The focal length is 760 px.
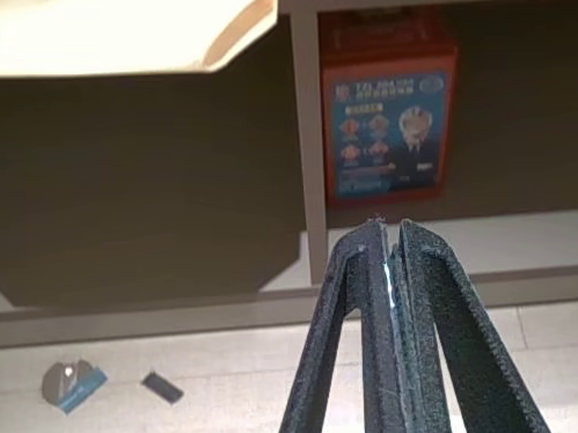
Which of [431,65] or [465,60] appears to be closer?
[431,65]

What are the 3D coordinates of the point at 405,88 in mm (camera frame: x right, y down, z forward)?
(113, -122, 735)

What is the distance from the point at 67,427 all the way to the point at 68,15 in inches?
17.81

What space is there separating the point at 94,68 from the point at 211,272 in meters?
0.358

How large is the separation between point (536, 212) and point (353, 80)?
264 mm

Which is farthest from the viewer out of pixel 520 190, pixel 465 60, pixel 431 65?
pixel 465 60

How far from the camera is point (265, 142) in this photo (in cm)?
91.4

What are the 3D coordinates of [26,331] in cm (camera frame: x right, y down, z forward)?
(-28.2, 12.5, 81.5)

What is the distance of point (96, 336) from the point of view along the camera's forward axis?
0.834 metres

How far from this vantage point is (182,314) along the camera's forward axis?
80.9 centimetres

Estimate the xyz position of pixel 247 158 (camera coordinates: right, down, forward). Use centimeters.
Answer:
(-4.8, -6.7, 90.2)

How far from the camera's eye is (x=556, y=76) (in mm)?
958

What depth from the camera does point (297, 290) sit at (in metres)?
0.788

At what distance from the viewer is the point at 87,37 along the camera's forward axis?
0.495 m

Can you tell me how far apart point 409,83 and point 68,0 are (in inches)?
13.30

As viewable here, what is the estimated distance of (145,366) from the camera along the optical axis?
0.821 metres

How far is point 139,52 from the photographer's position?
48.0cm

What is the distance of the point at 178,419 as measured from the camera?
2.553 ft

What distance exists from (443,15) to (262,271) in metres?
0.314

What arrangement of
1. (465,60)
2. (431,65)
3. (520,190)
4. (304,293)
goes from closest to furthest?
1. (431,65)
2. (304,293)
3. (520,190)
4. (465,60)

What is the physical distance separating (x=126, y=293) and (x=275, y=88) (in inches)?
13.35

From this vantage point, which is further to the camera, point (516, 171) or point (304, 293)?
point (516, 171)

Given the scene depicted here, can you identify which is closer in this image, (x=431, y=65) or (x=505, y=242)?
(x=431, y=65)
